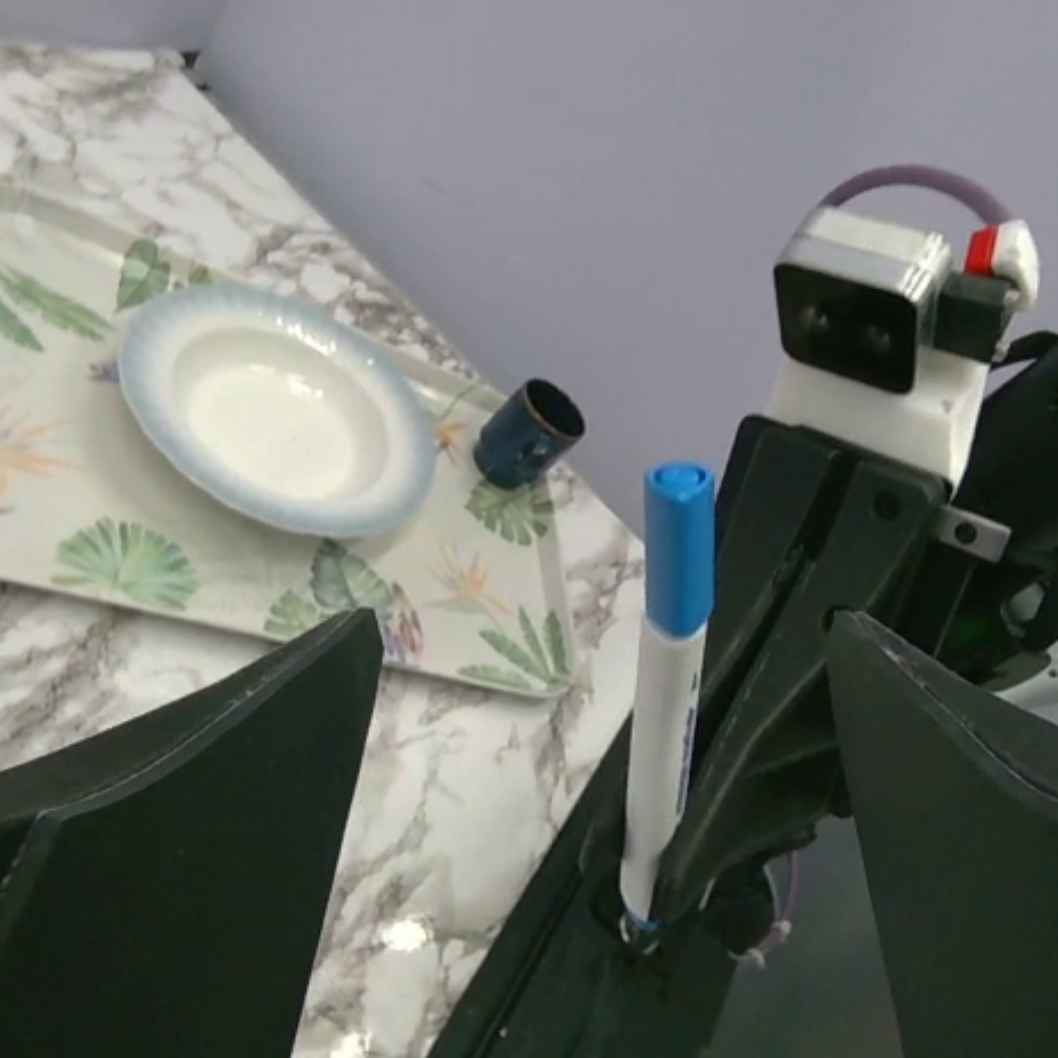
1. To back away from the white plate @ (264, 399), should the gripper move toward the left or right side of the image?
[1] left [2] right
[2]
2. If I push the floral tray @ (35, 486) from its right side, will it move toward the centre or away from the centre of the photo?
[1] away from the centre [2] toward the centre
[1]
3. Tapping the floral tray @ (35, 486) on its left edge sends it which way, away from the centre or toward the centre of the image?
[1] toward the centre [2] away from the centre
[1]
